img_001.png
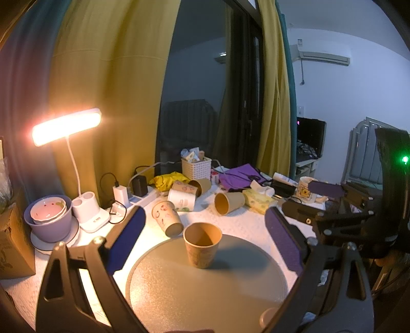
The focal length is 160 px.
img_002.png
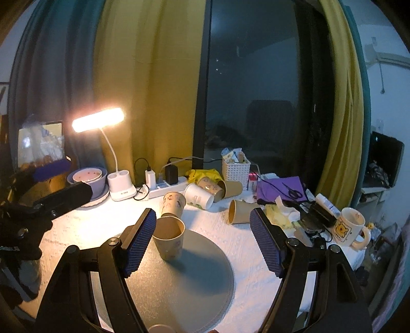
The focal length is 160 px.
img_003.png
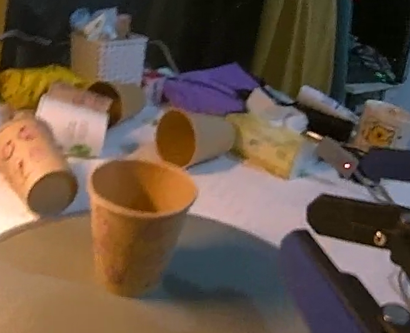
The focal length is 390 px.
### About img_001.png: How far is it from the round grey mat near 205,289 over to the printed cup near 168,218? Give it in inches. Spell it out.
eight inches

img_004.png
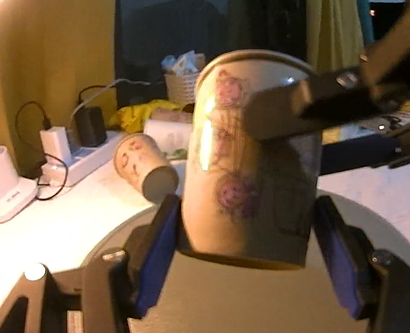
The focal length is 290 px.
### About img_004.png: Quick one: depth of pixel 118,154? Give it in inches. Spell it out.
fifteen inches

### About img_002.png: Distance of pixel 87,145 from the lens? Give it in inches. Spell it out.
twenty inches

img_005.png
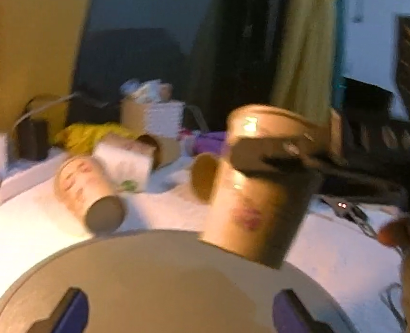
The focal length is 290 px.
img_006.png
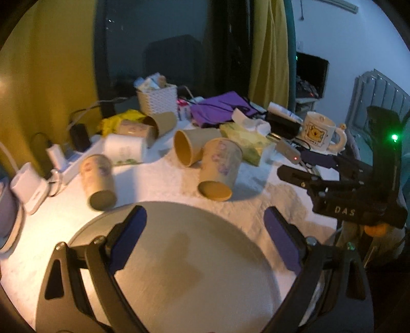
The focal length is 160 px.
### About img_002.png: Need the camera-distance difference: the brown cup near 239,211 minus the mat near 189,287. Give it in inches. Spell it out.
six inches

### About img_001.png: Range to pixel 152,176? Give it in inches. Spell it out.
twenty-three inches

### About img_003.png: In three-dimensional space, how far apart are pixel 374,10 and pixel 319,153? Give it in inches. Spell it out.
sixty-four inches

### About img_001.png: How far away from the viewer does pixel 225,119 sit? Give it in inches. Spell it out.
fifty inches

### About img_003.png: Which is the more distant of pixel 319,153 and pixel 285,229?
pixel 319,153

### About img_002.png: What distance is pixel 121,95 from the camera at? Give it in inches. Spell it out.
seventeen inches

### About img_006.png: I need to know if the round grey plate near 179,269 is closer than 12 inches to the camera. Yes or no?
yes

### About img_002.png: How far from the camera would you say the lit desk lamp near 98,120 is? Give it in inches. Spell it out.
fourteen inches

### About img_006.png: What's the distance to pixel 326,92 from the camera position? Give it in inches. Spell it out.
forty-nine inches

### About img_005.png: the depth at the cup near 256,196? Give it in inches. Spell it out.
six inches

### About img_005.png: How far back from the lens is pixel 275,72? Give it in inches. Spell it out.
forty-six inches

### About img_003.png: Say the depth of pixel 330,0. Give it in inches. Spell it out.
forty-six inches

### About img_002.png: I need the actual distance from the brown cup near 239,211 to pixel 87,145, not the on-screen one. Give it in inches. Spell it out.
twenty-three inches

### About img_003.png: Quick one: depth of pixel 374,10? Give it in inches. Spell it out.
sixty-eight inches

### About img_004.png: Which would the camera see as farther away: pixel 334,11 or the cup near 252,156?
pixel 334,11

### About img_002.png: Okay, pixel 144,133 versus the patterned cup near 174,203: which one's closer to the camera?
the patterned cup near 174,203

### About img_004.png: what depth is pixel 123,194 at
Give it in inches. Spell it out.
fifteen inches

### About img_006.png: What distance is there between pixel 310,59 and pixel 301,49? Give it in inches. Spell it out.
eight inches

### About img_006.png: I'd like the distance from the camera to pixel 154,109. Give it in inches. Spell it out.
sixteen inches

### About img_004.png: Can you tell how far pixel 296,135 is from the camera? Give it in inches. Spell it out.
four inches

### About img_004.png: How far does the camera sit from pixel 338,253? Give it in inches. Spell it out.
three inches

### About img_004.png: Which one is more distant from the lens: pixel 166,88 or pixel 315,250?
pixel 166,88

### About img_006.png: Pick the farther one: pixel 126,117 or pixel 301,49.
pixel 301,49

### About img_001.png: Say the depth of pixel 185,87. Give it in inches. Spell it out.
thirty-two inches

